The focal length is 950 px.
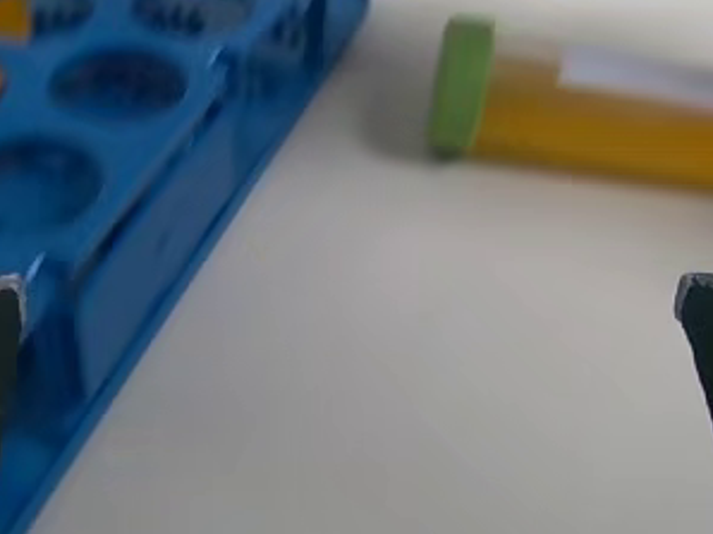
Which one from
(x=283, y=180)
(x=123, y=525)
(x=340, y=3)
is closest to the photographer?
(x=123, y=525)

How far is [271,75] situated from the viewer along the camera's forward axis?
0.852 feet

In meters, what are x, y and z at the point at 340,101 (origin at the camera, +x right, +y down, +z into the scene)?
(-0.005, -0.047, 0.270)

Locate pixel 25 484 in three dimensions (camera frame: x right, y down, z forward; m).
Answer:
(-0.060, 0.040, 0.168)

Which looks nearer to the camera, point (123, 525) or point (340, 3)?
point (123, 525)

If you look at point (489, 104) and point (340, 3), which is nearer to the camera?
point (489, 104)

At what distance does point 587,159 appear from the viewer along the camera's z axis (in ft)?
0.830

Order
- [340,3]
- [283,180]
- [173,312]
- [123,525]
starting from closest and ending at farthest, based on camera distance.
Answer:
[123,525]
[173,312]
[283,180]
[340,3]

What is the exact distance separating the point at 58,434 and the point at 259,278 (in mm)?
61

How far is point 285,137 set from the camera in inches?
9.97

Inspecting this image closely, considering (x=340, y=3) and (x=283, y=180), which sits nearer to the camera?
(x=283, y=180)

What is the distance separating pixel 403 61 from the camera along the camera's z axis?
287mm

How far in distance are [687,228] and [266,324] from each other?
11.1cm

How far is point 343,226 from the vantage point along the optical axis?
0.233 meters

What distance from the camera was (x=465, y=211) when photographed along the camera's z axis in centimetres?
24.1

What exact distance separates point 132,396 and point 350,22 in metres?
0.152

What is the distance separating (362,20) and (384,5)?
1.4 centimetres

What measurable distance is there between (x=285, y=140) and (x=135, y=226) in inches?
3.21

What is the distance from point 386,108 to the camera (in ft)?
0.885

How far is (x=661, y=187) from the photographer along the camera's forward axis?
0.255m

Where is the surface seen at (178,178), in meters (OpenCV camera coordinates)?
(-0.037, -0.019, 0.194)

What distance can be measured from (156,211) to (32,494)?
60mm

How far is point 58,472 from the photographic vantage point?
0.172 metres
